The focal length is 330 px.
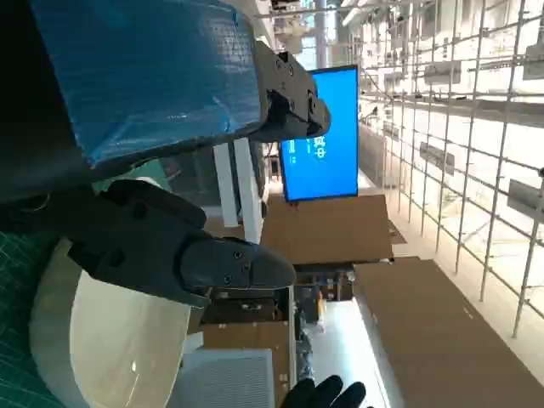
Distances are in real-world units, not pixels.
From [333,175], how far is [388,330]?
1.64 metres

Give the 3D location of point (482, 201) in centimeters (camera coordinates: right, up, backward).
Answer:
(213.7, 4.3, -333.9)

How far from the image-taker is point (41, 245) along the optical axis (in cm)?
26.3

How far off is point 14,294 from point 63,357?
0.06 metres

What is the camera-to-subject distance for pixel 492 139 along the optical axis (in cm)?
315.1

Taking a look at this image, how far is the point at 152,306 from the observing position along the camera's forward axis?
434mm

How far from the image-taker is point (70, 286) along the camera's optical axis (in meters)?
0.24

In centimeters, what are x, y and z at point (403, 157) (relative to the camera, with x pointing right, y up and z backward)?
(190.7, 69.8, -478.5)

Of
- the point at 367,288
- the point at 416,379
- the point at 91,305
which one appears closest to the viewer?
the point at 91,305

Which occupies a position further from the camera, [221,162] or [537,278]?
[537,278]

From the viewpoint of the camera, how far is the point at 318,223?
13.030ft

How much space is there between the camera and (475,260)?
3.45 m

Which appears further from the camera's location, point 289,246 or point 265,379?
point 289,246

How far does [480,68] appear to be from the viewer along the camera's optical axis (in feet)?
10.58

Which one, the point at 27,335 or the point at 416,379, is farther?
the point at 416,379

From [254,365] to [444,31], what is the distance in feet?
13.60

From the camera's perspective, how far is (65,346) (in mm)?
223

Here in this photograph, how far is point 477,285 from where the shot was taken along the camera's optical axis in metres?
3.36

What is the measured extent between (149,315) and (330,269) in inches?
135.32

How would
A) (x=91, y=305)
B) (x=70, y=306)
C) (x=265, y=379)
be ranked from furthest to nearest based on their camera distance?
(x=265, y=379) → (x=91, y=305) → (x=70, y=306)

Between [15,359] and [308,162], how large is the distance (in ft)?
4.56

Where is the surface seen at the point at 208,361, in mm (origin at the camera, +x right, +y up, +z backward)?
(-201, -503, -1073)

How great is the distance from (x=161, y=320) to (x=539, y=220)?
3.16m
